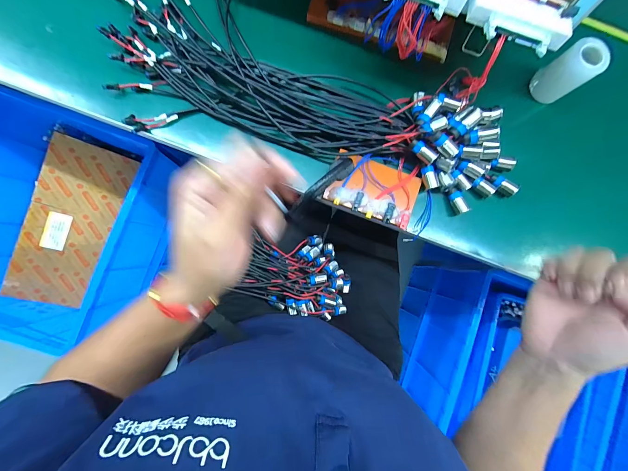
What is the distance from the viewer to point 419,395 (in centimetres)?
76.8

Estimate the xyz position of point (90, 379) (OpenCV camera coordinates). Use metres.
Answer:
(-0.206, 0.133, 0.245)

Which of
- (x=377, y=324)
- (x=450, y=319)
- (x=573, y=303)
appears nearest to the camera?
(x=573, y=303)

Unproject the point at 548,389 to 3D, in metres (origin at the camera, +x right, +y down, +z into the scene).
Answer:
(0.238, 0.156, 0.269)

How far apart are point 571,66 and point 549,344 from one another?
33.3 cm

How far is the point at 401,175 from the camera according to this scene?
0.353 metres

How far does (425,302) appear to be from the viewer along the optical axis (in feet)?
2.954

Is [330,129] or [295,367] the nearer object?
[295,367]

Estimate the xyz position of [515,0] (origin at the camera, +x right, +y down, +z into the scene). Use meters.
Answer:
(0.201, -0.234, 0.265)

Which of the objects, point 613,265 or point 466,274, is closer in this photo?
point 613,265

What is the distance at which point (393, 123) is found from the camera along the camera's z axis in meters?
0.346

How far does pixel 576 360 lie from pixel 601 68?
1.128ft

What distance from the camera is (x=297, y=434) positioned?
0.190 meters

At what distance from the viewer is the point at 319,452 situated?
18.6 cm

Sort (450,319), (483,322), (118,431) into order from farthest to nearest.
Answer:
(450,319)
(483,322)
(118,431)

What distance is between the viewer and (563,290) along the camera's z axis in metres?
0.271

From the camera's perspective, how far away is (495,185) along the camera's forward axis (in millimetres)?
359

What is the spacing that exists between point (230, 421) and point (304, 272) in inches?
11.68

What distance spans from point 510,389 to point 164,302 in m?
0.371

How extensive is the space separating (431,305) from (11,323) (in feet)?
3.652

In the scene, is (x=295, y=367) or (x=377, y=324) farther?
(x=377, y=324)

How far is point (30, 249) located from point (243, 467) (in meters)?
0.903

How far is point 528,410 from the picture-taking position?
28.6 cm
